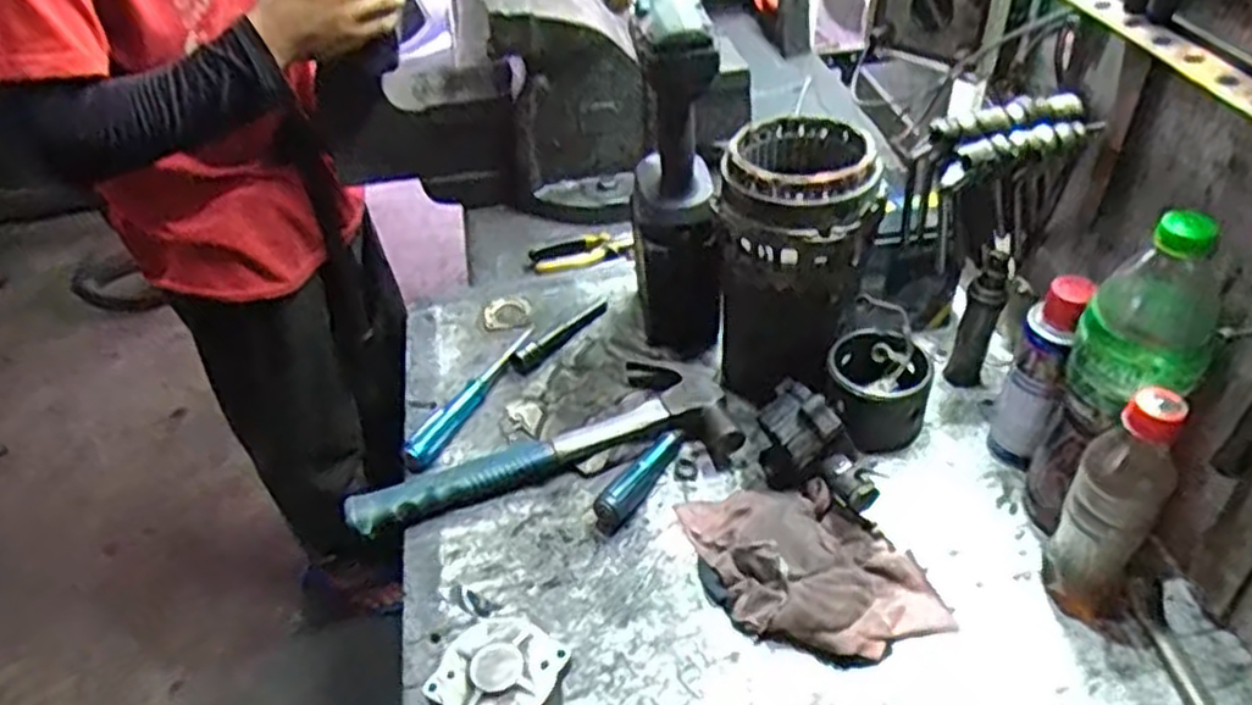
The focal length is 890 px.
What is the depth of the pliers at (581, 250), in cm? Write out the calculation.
Edges: (528, 262), (633, 241)
Real size across the view ≈ 12.4 cm
Apparent size = √((633 − 528)² + (262 − 241)²) = 107 px
Depth = focal length × real size / apparent size = 890 × 12.4 / 107 = 103.1 cm
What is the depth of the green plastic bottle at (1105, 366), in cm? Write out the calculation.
Edges: (1214, 218), (1045, 531)
Real size across the view ≈ 24.9 cm
Apparent size = √((1214 − 1045)² + (531 − 218)²) = 356 px
Depth = focal length × real size / apparent size = 890 × 24.9 / 356 = 62.2 cm
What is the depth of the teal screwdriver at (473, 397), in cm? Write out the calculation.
Edges: (530, 328), (409, 470)
Real size across the view ≈ 17.4 cm
Apparent size = √((530 − 409)² + (470 − 328)²) = 187 px
Depth = focal length × real size / apparent size = 890 × 17.4 / 187 = 82.8 cm
